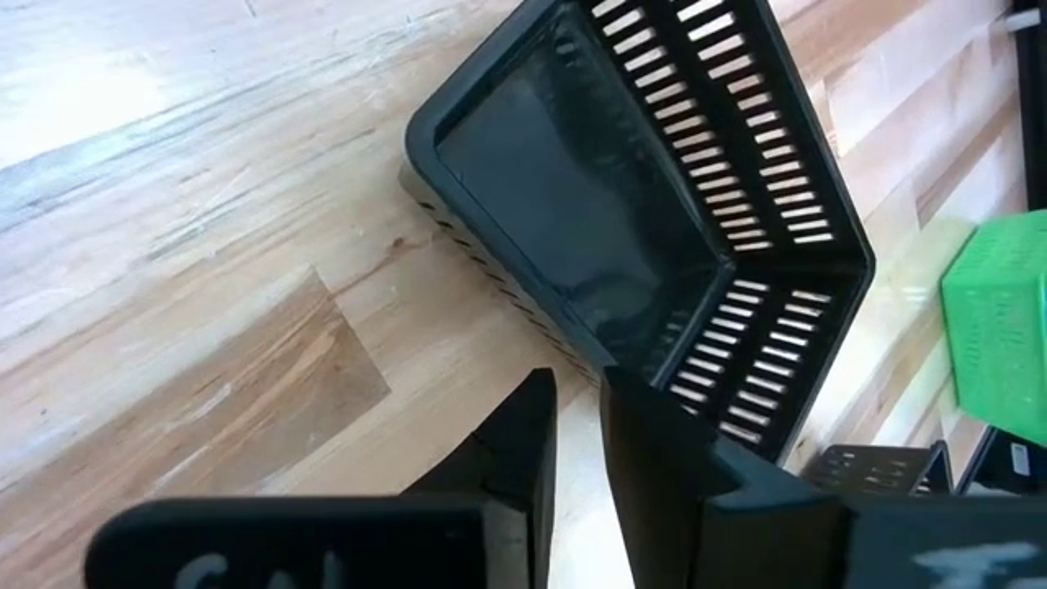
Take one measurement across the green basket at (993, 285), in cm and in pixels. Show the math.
Physical size ≈ 15.6 cm
Edge pixels: (994, 220), (994, 426)
Apparent size = 426 − 220 = 206 px
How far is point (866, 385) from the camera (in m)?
0.322
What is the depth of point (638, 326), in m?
0.205
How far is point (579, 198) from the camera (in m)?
0.183
